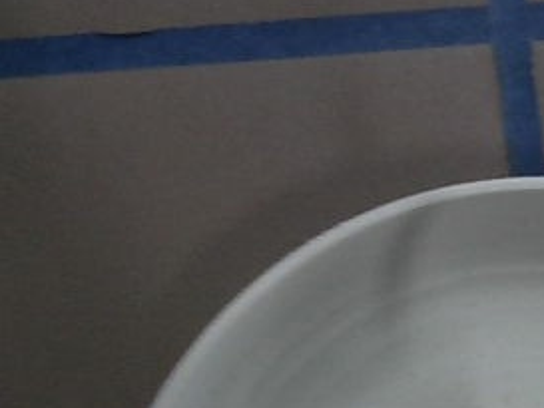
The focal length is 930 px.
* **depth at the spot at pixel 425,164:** 23.4 cm.
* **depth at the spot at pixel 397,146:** 23.5 cm.
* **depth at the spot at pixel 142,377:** 23.2 cm.
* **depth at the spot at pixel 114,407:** 23.1 cm.
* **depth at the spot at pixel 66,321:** 23.6 cm.
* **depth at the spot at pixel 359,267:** 21.1 cm.
